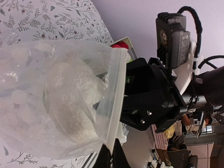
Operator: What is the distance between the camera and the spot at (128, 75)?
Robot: Approximately 16.8 cm
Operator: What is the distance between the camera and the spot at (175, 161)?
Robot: Approximately 131.7 cm
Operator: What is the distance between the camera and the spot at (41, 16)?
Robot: Approximately 30.8 cm
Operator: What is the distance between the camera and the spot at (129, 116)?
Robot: Approximately 15.2 cm
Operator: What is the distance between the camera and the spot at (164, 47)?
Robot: Approximately 12.0 cm
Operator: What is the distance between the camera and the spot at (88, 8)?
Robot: Approximately 50.2 cm
